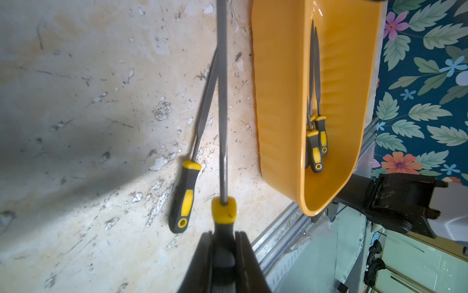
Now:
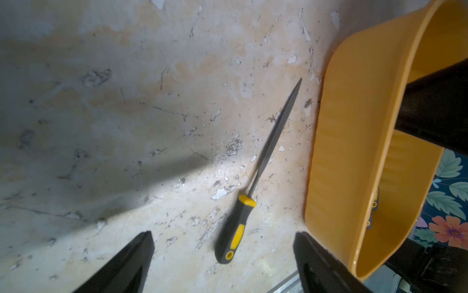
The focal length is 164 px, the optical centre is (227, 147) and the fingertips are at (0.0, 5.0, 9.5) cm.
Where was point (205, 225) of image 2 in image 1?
[150, 199]
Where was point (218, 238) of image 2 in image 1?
[170, 210]
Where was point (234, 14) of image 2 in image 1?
out of view
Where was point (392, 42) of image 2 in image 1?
out of view
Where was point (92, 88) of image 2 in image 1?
out of view
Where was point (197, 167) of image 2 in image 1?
[122, 137]
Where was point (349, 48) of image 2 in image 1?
out of view
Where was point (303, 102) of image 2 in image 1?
[233, 57]
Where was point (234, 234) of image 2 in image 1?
[182, 200]
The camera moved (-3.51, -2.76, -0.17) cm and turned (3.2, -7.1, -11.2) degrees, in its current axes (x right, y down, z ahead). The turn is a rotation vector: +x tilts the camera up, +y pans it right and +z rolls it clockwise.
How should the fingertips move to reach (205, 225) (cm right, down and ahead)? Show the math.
Same point in image 1: (150, 199)
Lens distortion: small
Corrected for the turn = (150, 199) rotated by (-3.2, 7.1, 11.2) degrees = (163, 193)
Shift in x = 163 − 205 = -42 px
Pixels from centre = 163 − 227 = -64 px
Depth = (focal length × move right − pixels from centre × move ahead) / shift = (164 × (-3.51) − (-64) × (-0.17)) / (-42) = (-575.64 − 10.88) / (-42) = -586.52 / (-42) = 14.0 cm
Right of the camera ≈ -1.9 cm
Down from the camera ≈ 6.3 cm
Offset = (right, down, depth) − fingertips = (-1.9, 6.3, 14.0) − (0.0, 5.0, 9.5) = (-1.9, 1.3, 4.5) cm
Between the fingers? no
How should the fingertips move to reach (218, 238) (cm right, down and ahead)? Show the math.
Same point in image 1: (170, 210)
Lens distortion: small
Corrected for the turn = (170, 210) rotated by (-3.2, 7.1, 11.2) degrees = (179, 208)
Shift in x = 179 − 218 = -39 px
Pixels from centre = 179 − 227 = -48 px
Depth = (focal length × move right − pixels from centre × move ahead) / shift = (164 × (-3.51) − (-48) × (-0.17)) / (-39) = (-575.64 − 8.16) / (-39) = -583.8 / (-39) = 15.0 cm
Right of the camera ≈ -0.8 cm
Down from the camera ≈ 7.8 cm
Offset = (right, down, depth) − fingertips = (-0.8, 7.8, 15.0) − (0.0, 5.0, 9.5) = (-0.8, 2.8, 5.5) cm
Between the fingers? no
